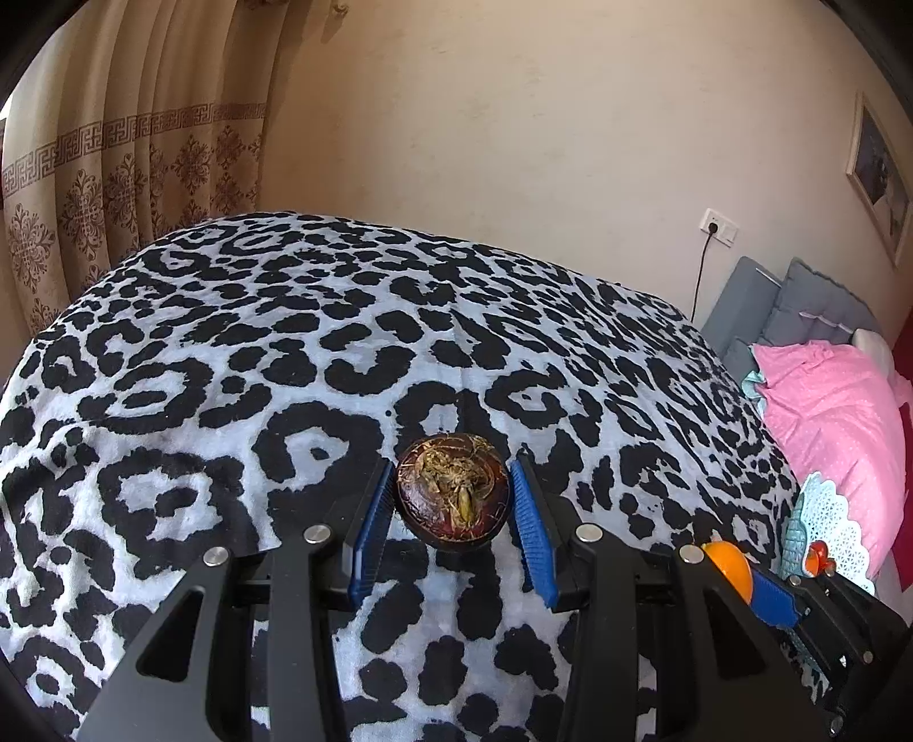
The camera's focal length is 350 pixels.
Question: So that the arms' paths don't cross, which object should the left-hand arm in the image handle, the round dark-brown fruit located at (451, 478) or the wall socket?
1) the wall socket
2) the round dark-brown fruit
Answer: 2)

Question: Sweeping the round dark-brown fruit located at (451, 478) farther from the wall socket: fingers go on which side of the round dark-brown fruit located at (451, 478), left or right, in the camera view?
1) left
2) right
Answer: 2)

Question: Advising a photographer using on-camera flash on two matching objects: which risks being overexposed, the wall socket or the round dark-brown fruit located at (451, 478)?
1) the wall socket
2) the round dark-brown fruit
Answer: 2)

Question: Suppose the wall socket were placed in the round dark-brown fruit located at (451, 478)'s spot. Would it appear smaller in the camera image than it does now?
1) no
2) yes
Answer: 1)

